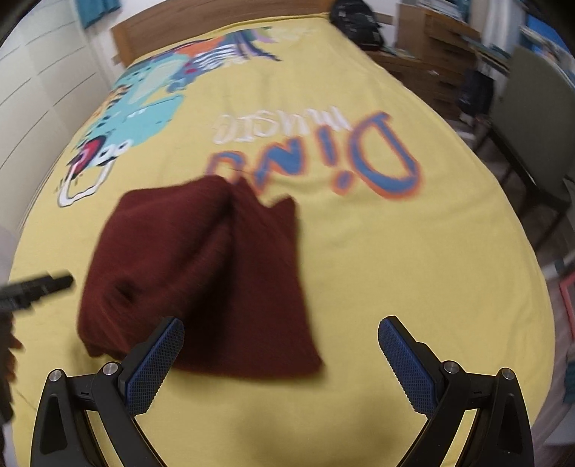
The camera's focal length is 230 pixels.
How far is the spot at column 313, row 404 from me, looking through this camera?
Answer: The z-distance from the camera to the spot at column 313, row 404 is 18 cm.
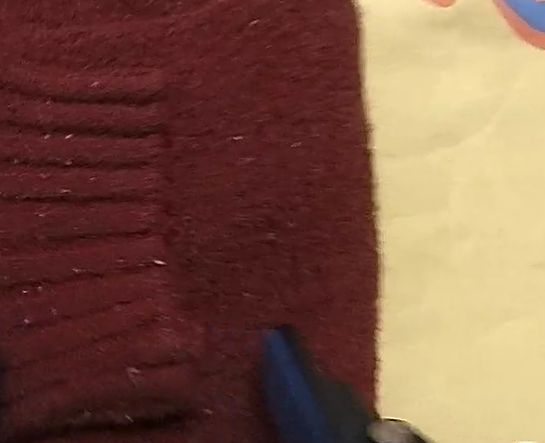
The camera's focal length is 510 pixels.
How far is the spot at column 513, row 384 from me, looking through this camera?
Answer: The z-distance from the camera to the spot at column 513, row 384 is 18 cm.
